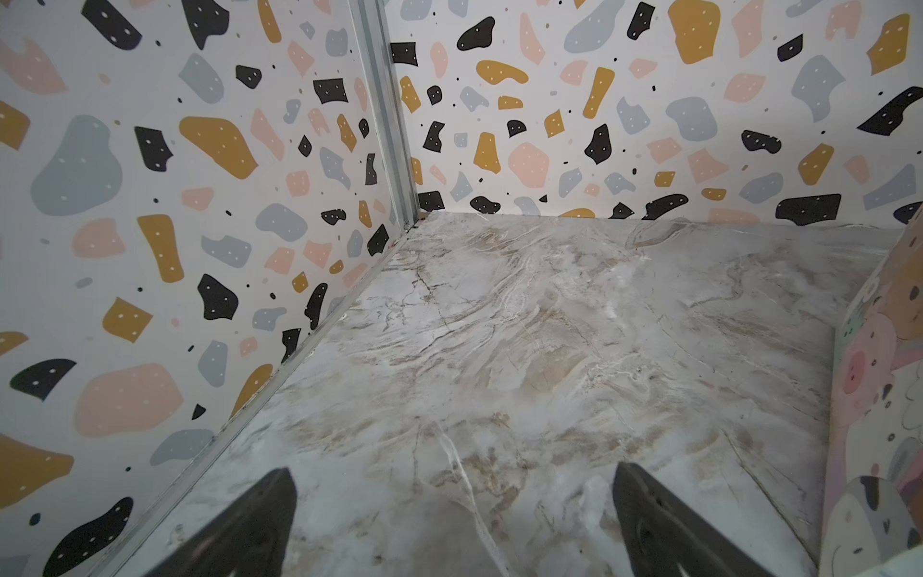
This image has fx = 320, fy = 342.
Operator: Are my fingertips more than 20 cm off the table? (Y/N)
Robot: N
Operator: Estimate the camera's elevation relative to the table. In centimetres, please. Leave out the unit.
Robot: 20.3
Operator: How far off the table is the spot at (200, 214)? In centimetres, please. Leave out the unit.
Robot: 11.9
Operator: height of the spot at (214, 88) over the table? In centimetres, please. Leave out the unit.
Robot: 19.6
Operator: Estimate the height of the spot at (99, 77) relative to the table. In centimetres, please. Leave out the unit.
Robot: 21.3
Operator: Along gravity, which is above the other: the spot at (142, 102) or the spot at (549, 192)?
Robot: spot at (142, 102)
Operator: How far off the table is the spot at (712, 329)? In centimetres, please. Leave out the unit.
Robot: 0.0
